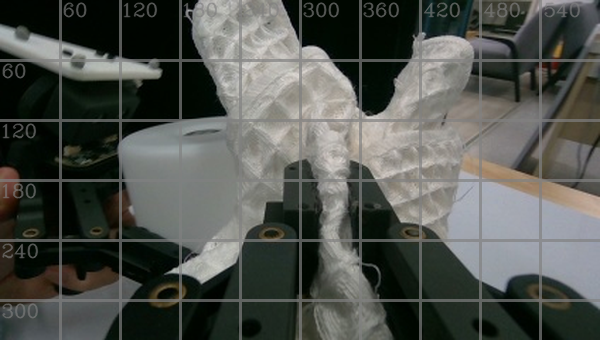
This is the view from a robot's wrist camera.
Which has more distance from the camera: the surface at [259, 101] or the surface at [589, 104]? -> surface at [589, 104]
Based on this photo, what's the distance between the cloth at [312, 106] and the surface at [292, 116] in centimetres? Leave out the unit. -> 1.0
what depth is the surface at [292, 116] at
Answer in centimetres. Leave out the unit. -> 11.7
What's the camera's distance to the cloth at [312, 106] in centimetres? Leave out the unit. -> 12.1
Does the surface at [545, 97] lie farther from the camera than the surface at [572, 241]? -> Yes.
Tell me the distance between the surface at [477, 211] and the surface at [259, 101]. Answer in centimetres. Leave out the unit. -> 34.4
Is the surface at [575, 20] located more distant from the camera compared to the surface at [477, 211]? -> Yes.
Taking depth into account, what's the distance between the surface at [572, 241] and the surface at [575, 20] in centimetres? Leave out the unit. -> 338.8
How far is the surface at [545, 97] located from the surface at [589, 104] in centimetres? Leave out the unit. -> 200.7
